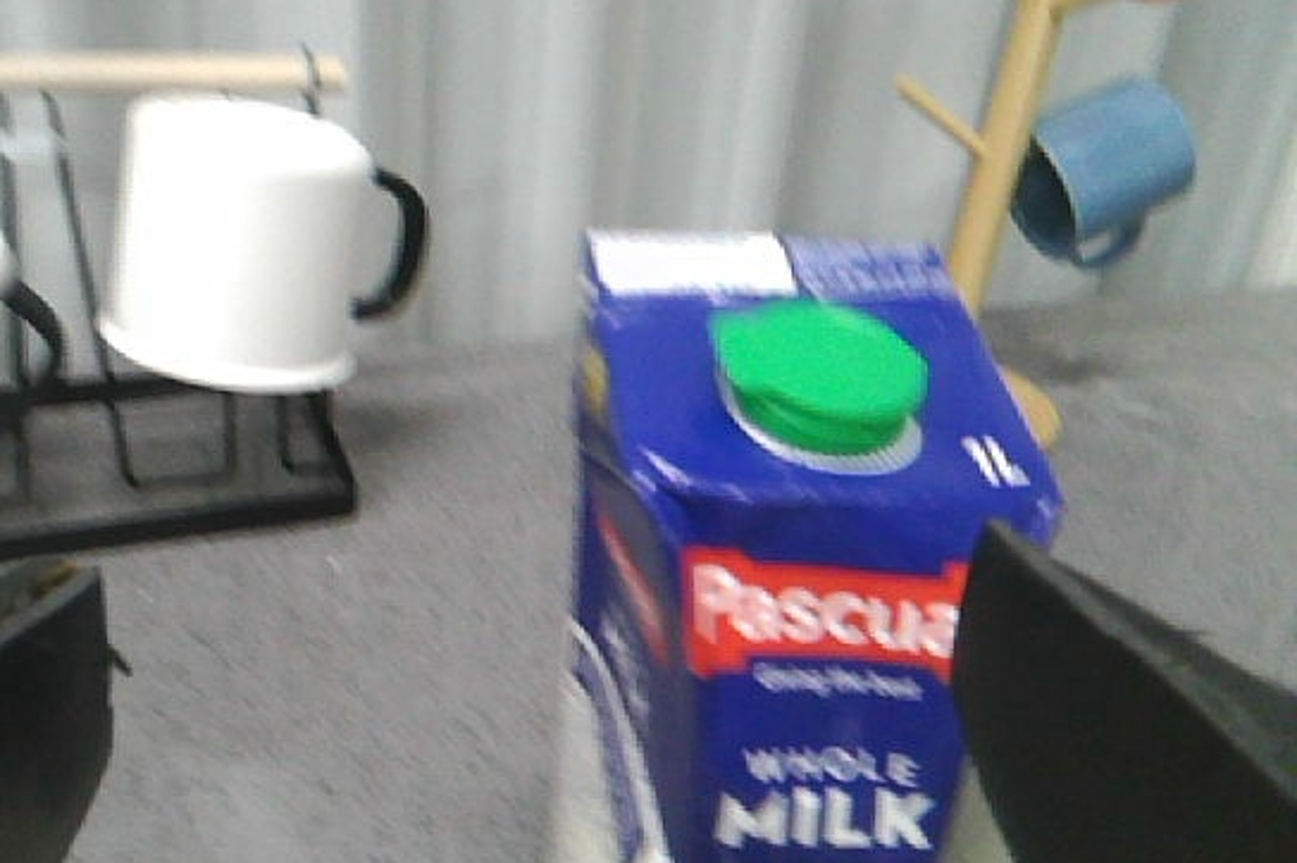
Prompt: Is the cup at x=244, y=194's width under 30 centimetres? Answer in JSON.
Response: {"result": true}

